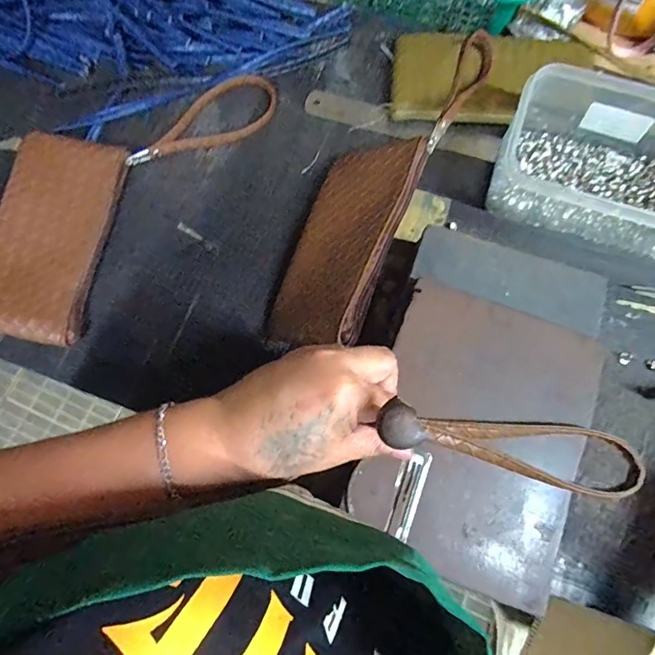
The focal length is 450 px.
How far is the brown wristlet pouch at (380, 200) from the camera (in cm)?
40.1
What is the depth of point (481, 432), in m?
0.273
